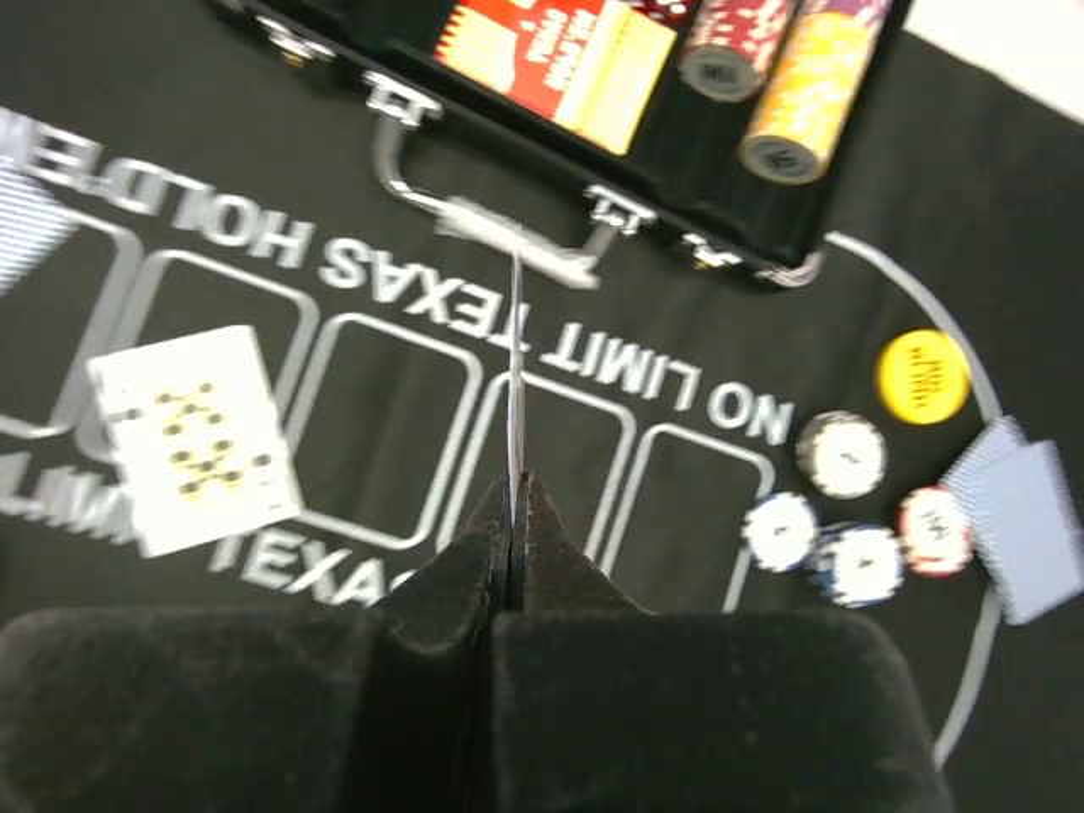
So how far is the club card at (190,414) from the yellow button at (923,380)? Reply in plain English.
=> About 36.4 cm, straight-line.
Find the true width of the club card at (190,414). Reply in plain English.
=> I'd put it at 6.9 cm.
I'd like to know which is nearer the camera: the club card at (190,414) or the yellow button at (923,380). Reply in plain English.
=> the club card
